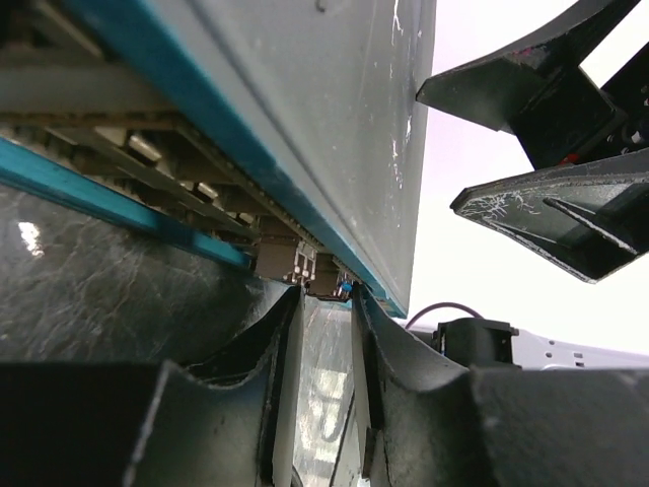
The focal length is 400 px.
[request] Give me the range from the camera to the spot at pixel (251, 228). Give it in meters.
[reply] 0.079 m.
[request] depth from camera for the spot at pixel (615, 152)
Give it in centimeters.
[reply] 20.7 cm.
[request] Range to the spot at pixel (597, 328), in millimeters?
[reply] 618 mm.
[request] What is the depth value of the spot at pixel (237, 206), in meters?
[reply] 0.067 m.
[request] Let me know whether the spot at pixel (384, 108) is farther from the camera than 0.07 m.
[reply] Yes.
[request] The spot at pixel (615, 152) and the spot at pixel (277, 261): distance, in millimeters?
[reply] 212 mm.
